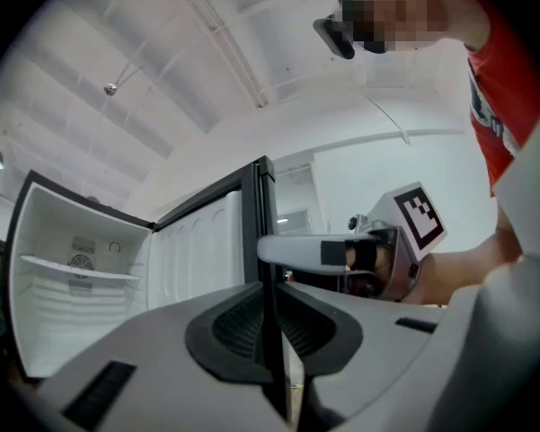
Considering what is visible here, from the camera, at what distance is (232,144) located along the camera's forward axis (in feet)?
6.078

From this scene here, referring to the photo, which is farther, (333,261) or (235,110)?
(235,110)

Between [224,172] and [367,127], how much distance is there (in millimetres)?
1802

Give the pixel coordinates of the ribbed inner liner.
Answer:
(200, 251)

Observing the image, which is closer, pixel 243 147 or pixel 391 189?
pixel 391 189

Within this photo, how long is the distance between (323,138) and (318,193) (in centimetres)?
172.3

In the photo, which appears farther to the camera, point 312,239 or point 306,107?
point 306,107

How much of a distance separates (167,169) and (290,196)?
123.50 inches

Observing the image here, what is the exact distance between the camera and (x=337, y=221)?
1.083m

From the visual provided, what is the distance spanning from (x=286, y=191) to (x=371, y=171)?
105.47 inches

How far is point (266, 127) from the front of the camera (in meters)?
1.687

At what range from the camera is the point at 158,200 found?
2.323 metres

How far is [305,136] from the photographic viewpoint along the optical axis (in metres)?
1.389

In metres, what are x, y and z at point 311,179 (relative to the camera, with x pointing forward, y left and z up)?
(3.483, -1.104, 0.991)

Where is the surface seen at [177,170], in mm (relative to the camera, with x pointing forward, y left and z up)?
(2356, 1860, 930)

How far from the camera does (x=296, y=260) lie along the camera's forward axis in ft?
0.359

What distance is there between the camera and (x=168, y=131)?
2352 millimetres

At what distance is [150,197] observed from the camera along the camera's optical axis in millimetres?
2617
